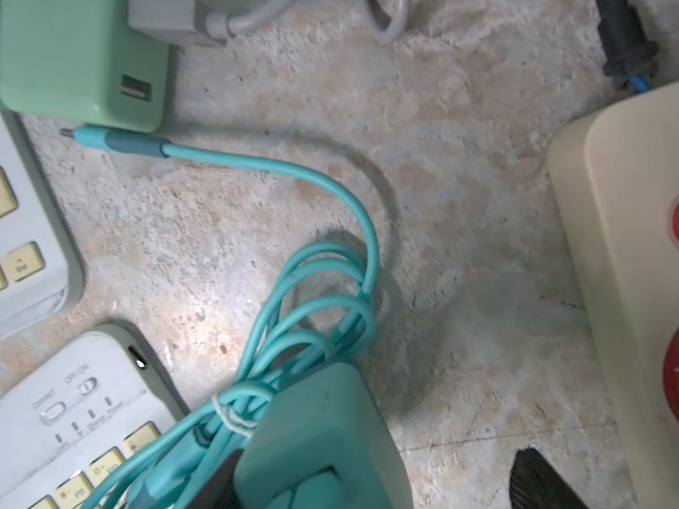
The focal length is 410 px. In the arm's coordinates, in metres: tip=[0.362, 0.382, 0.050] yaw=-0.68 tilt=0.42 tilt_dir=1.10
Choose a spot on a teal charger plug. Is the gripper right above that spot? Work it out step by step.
Teal charger plug: at (321, 480)
Spot straight below the gripper: (376, 475)
Gap right in the image ~ -0.009 m
Gap up in the image ~ 0.009 m
Image right, in the arm's axes = (cos(yaw), sin(yaw)) = (cos(-0.68), sin(-0.68)) = (0.778, -0.629)
Image up, in the arm's axes = (-sin(yaw), cos(yaw)) = (0.629, 0.778)
Move = gap right * image right + gap up * image up = -0.009 * (0.778, -0.629) + 0.009 * (0.629, 0.778) = (-0.001, 0.013) m
Target = tip + move = (0.362, 0.382) + (-0.001, 0.013) = (0.361, 0.395) m
Length of the move = sqrt((-0.001)**2 + 0.013**2) = 0.013 m
Lined up (within 0.02 m)? 0.013 < 0.02, so yes
